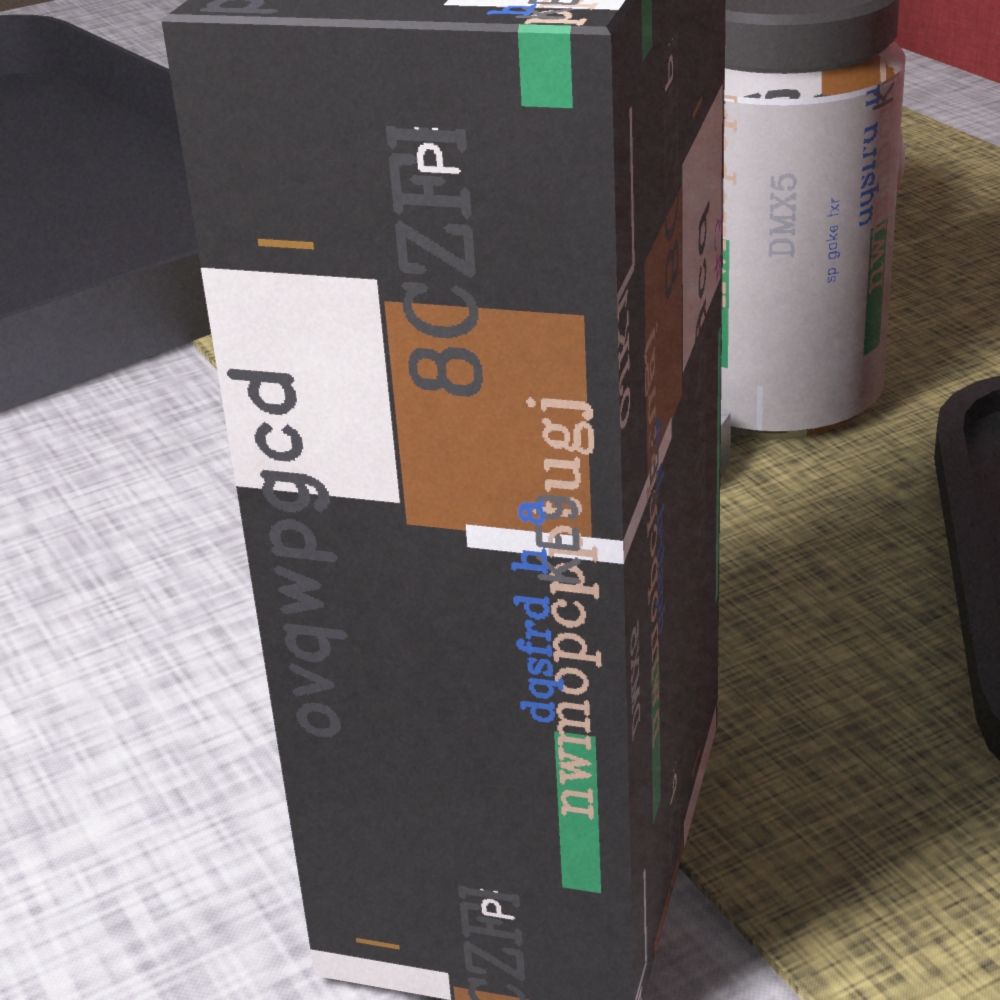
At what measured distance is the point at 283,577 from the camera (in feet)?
0.947

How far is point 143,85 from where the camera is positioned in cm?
74.1

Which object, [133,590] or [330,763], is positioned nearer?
[330,763]

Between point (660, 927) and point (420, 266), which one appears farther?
point (660, 927)

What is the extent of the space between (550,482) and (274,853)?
0.475 ft

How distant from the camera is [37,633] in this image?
1.464 feet

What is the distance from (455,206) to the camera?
244mm

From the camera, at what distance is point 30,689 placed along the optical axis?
0.427 meters

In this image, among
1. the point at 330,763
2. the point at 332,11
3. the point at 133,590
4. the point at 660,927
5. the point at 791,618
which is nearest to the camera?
the point at 332,11

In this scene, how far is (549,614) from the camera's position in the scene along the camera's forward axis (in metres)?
0.278

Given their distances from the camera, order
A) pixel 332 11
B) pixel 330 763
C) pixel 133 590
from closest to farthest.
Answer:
1. pixel 332 11
2. pixel 330 763
3. pixel 133 590

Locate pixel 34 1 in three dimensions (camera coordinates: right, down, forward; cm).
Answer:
(-99.4, -106.4, 377.7)

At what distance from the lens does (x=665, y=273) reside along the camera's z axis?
10.99 inches

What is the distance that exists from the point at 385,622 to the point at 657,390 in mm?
58

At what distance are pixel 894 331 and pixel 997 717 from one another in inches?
7.95

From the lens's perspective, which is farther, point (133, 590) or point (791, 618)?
point (133, 590)

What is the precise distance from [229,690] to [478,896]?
0.125 metres

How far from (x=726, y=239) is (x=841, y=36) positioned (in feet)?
0.197

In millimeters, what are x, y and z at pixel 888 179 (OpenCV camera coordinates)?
(103, -85, 469)

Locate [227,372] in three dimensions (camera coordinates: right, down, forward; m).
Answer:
(-0.042, -0.019, 0.270)

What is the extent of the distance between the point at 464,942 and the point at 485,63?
166 mm

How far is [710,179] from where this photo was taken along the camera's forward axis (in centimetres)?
31.3

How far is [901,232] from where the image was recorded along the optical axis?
2.021ft
